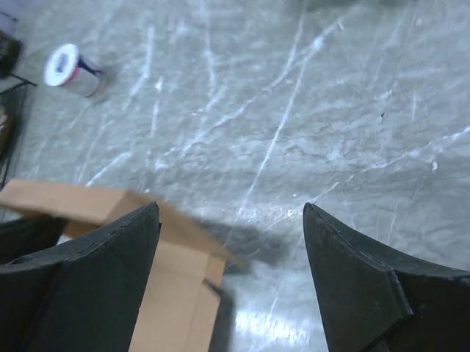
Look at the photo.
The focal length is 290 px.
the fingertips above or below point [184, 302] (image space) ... above
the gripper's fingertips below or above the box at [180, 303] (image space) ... above
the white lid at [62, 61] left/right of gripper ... left
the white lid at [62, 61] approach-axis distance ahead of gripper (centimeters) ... 33.6
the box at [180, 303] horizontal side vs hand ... left
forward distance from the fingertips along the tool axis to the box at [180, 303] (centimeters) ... 1.1
